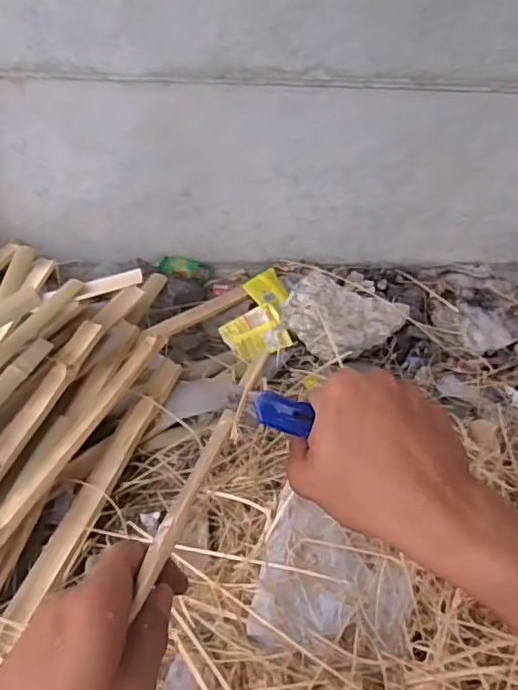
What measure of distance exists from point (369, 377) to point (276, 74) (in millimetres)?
828

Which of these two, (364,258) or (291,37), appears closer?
(291,37)

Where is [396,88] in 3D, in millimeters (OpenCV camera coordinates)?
(244, -455, 1039)

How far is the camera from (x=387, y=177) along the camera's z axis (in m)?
1.158

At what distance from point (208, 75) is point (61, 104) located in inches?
10.43

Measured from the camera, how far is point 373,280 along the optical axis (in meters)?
1.264

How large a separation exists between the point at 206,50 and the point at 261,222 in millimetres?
355

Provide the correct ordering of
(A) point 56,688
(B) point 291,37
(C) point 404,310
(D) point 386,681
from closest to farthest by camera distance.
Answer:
(A) point 56,688 → (D) point 386,681 → (B) point 291,37 → (C) point 404,310

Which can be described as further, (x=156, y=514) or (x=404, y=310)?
(x=404, y=310)

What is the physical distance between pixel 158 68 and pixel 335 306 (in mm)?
535

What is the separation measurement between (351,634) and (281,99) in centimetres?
86.0

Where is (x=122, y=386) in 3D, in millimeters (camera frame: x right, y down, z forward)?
(-222, 67, 959)

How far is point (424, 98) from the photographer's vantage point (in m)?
1.053

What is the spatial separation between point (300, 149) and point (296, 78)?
13.4 cm

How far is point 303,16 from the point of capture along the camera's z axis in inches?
37.26

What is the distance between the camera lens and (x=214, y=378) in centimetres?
107.5

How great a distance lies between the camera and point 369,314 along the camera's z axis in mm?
1138

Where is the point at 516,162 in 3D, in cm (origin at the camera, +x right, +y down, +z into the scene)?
(50.8, -36.0, 116.0)

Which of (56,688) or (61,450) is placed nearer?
(56,688)

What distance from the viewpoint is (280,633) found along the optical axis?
2.341 ft

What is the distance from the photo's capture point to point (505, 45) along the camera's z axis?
0.996m

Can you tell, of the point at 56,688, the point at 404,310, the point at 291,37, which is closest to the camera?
the point at 56,688

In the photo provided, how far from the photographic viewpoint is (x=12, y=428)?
860 mm
